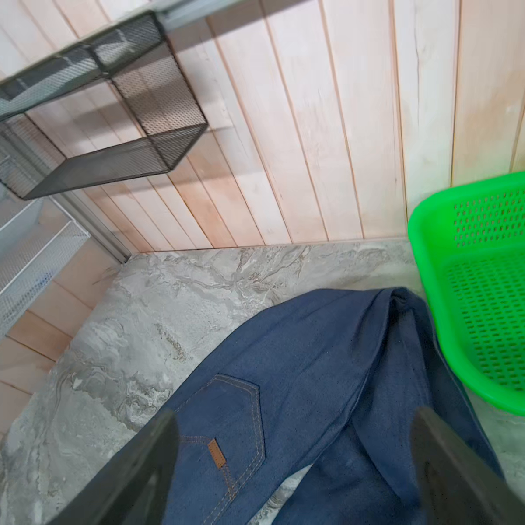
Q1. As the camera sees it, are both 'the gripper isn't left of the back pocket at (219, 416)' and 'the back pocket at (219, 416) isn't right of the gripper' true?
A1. yes

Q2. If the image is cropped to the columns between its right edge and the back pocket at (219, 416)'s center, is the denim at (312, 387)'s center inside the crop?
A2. yes

